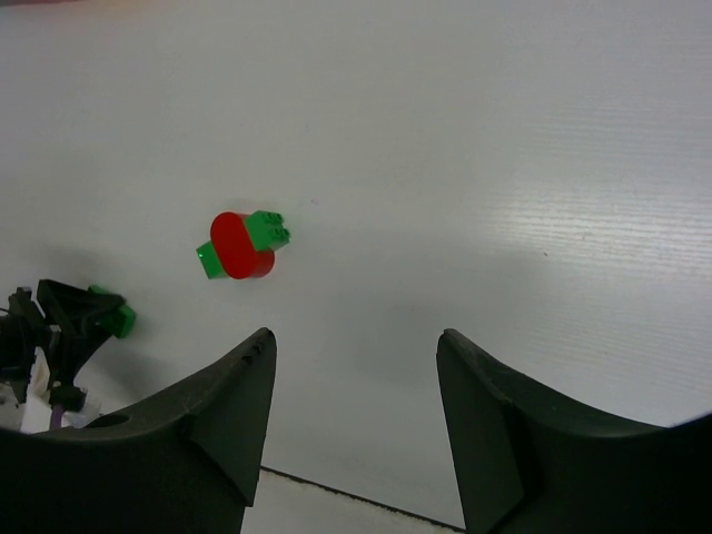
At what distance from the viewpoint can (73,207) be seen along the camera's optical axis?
49.5 centimetres

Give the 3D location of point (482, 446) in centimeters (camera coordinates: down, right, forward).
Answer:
(3.9, 2.7, 9.6)

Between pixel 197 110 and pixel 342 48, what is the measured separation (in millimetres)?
159

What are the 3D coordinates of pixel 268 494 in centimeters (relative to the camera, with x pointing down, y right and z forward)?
(21.9, -9.1, 42.4)

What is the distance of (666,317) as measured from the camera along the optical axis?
1.012ft

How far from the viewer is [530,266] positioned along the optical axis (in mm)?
337

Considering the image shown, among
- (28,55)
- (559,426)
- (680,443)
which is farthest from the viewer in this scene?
(28,55)

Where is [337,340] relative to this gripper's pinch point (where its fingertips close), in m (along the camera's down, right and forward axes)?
(0.041, -0.020, 0.246)

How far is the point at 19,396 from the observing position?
1.172 feet

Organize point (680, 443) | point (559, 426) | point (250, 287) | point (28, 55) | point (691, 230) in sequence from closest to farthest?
point (680, 443) < point (559, 426) < point (691, 230) < point (250, 287) < point (28, 55)

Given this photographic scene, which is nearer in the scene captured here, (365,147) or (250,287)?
(365,147)

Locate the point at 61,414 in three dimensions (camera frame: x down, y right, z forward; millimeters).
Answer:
(107, -223, 322)

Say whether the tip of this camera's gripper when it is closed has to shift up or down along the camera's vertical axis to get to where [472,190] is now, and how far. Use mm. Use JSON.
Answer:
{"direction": "up", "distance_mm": 87}

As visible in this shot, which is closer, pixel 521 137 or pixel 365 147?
pixel 521 137

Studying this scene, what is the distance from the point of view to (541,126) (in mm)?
330

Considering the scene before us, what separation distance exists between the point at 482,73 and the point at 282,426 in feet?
1.174

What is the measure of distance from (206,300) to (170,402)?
1.234 ft

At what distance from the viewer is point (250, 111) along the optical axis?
41.3 cm

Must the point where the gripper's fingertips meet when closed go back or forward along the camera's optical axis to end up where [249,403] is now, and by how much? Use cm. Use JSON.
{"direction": "back", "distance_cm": 3.6}

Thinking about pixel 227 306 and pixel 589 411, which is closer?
pixel 589 411

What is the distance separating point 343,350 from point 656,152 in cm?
28.7

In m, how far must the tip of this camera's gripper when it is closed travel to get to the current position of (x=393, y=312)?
0.229

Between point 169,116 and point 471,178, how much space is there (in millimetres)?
311

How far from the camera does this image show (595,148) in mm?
318

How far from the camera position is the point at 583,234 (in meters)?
0.324

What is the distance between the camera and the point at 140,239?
1.524 ft

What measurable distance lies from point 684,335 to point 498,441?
298 millimetres
